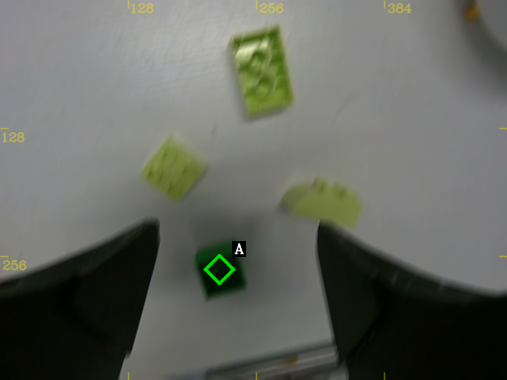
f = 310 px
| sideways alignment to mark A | Left: 1.5 centimetres. |
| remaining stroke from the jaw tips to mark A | 2.1 centimetres. |
